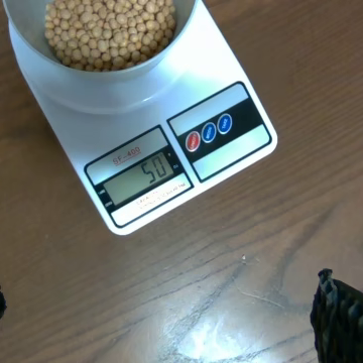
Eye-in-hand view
Question: Project the fingertip-to-scale at [223, 61] vector onto the approach axis: how long is it? No need to be exact.
Answer: 8 inches

Question: From the wrist cam's point of view, where is the scale at [223, 61] relative to the gripper's aim, horizontally and vertically? No need to be exact.
Answer: 2 inches right, then 2 inches up

Question: Can you confirm the jaws are lined up with the display at [142, 173] to within 0.8 inches?
Answer: nope

Question: find the forward offset of the bowl at [107, 40] from the fingertips along the gripper's axis
No need to be exact.
Answer: 7 inches

Question: Can you confirm the bowl at [107, 40] lies to the right of the end effector?
Answer: nope

